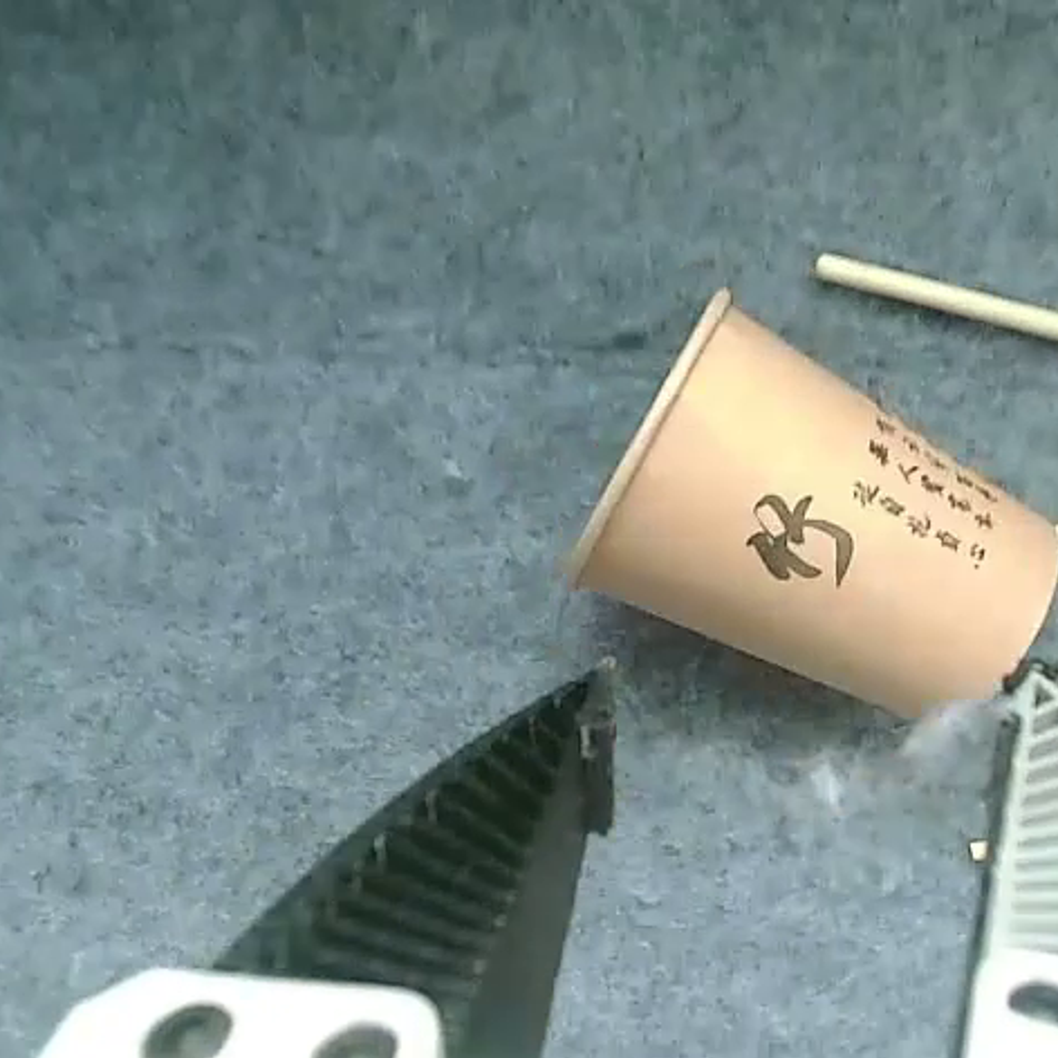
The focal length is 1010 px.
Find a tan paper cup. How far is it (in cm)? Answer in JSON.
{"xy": [776, 516], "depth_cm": 19.2}
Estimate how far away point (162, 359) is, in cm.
29.1
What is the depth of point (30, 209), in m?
0.294
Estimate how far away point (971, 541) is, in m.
0.204
